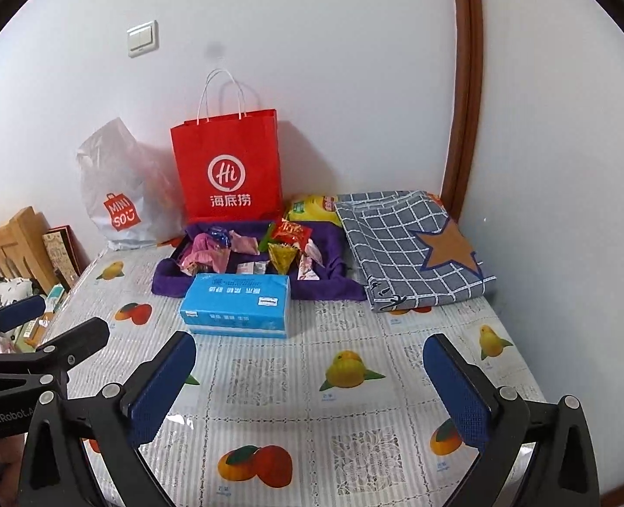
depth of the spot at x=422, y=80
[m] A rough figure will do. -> 0.52 metres
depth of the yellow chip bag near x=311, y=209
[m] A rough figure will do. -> 0.63 metres
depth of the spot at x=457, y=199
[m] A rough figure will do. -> 0.67 metres
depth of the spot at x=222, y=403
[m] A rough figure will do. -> 0.28 metres
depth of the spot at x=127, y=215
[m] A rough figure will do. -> 0.52 metres
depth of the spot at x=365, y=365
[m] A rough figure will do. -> 0.34 metres
